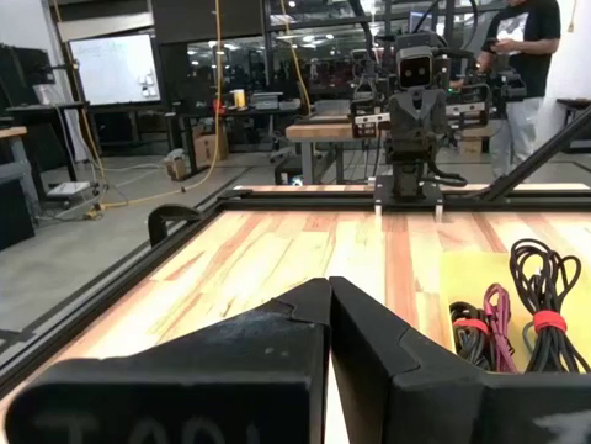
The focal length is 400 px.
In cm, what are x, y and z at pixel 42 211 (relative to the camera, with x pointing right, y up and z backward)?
(-226.3, 9.3, -349.3)

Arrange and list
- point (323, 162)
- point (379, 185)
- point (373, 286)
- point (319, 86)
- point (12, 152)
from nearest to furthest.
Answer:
point (373, 286) → point (379, 185) → point (323, 162) → point (12, 152) → point (319, 86)

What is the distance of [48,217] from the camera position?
345.0 centimetres

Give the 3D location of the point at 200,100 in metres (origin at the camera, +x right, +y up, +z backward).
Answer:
(-1.071, 1.354, -4.441)

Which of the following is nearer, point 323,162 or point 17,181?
point 323,162

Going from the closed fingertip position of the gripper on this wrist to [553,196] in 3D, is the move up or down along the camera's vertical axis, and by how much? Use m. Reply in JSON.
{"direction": "up", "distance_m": 0.066}

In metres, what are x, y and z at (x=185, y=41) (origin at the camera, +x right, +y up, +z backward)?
(-1.267, 2.067, -4.542)

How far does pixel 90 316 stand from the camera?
0.454 metres

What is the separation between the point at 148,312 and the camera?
1.537ft

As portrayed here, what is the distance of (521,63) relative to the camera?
7.856 ft

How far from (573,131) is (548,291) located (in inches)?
17.52

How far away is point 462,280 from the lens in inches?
16.17

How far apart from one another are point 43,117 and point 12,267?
1.726 m

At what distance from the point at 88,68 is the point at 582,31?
521.7 centimetres

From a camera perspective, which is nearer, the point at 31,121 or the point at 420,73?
the point at 420,73

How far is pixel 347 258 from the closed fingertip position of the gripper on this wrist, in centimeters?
47.4

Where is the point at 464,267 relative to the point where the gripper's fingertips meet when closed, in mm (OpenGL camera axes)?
(166, -26, -303)

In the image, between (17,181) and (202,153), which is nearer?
(17,181)

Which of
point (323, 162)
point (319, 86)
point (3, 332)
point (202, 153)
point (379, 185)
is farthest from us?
point (202, 153)

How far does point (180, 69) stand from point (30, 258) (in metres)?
2.782

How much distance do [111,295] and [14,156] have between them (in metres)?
3.669

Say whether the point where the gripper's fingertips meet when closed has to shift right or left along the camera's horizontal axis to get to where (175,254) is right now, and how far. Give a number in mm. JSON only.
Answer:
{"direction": "left", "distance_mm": 198}

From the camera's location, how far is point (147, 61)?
4.724m

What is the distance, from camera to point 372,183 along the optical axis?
0.933 metres

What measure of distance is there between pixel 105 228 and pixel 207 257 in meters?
2.970

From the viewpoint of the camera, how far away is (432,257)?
0.563m

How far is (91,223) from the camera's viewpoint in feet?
11.093
